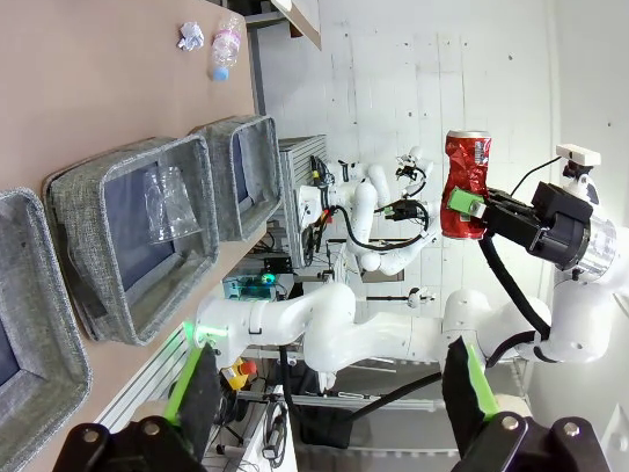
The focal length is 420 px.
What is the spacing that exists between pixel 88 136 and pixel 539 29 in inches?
148.32

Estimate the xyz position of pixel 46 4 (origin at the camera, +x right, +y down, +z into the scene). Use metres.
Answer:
(-0.316, -0.278, 0.373)

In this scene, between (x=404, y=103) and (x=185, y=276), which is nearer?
(x=185, y=276)

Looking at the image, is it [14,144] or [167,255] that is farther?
[167,255]

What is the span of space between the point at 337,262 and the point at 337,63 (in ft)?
6.03

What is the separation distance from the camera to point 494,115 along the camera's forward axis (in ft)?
10.97

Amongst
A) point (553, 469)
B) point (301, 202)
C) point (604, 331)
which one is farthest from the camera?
point (301, 202)

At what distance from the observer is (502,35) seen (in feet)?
10.22

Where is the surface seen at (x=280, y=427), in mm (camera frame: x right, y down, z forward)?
(-111, 638, 1306)

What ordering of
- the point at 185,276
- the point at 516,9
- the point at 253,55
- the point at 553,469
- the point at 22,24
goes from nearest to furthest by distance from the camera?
the point at 553,469
the point at 22,24
the point at 185,276
the point at 516,9
the point at 253,55

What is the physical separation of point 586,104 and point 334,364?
278.5 cm

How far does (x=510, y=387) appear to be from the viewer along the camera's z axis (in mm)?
3767

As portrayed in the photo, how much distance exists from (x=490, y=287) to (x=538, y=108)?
67.87 inches

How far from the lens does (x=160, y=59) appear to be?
2.086 ft

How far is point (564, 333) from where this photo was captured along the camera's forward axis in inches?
20.16

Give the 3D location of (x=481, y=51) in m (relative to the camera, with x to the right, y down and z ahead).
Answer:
(1.442, -1.593, 3.205)

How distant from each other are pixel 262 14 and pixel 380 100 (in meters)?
1.26

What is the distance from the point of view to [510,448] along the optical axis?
8.1cm

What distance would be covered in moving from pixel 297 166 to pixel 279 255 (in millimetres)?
471

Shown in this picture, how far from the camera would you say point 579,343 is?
49.3 centimetres

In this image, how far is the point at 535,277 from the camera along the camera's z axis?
366.0 cm

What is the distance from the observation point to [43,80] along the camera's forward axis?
1.284ft

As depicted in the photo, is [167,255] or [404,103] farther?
[404,103]
